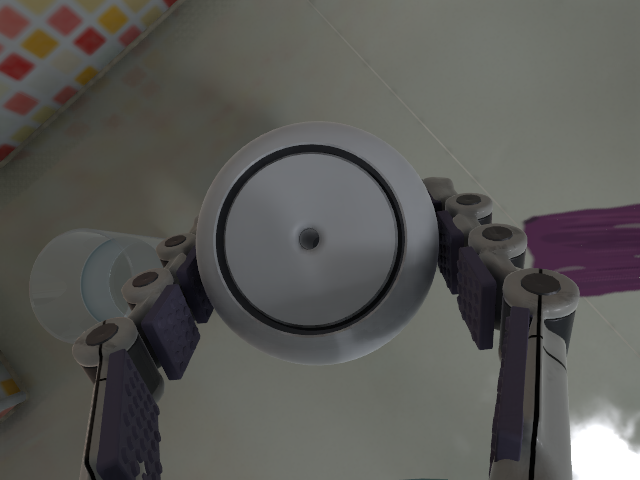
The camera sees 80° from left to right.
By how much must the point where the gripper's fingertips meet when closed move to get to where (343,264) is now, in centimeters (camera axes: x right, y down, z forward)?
(0.6, 0.9, -4.3)

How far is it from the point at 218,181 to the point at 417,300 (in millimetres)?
68

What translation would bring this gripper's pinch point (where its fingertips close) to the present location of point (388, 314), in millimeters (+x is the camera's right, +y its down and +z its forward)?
(18, 23, -45)

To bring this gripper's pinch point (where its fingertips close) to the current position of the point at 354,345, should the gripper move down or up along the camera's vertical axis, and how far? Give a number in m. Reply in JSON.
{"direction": "down", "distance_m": 0.032}

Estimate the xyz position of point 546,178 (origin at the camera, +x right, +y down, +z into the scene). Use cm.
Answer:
(16.8, -4.6, 28.3)

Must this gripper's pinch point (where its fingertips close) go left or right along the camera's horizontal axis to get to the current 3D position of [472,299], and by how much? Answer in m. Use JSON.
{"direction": "right", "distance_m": 0.038}

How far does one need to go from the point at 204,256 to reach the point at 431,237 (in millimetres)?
66

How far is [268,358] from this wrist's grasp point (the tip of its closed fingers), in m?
0.182

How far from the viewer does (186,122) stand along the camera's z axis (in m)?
0.321

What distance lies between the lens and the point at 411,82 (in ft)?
0.984

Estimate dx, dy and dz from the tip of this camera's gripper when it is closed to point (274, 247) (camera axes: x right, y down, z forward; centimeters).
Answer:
(-1.4, 0.4, -4.0)

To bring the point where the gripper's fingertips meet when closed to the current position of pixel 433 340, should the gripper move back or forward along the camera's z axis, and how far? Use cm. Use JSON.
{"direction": "forward", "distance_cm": 13.6}

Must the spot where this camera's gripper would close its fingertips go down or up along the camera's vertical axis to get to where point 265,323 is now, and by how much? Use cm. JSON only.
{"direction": "down", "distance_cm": 2.6}

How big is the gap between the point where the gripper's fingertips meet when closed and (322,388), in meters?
0.185

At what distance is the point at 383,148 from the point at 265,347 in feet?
0.220

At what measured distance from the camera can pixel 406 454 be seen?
283mm

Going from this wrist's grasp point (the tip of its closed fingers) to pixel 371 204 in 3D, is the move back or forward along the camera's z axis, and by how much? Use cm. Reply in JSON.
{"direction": "back", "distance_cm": 4.2}

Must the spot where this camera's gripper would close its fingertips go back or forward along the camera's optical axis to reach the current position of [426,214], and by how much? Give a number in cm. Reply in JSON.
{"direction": "back", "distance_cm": 4.2}

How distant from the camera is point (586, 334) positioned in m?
0.273

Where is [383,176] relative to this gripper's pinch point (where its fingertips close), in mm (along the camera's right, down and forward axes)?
(17, -15, -43)
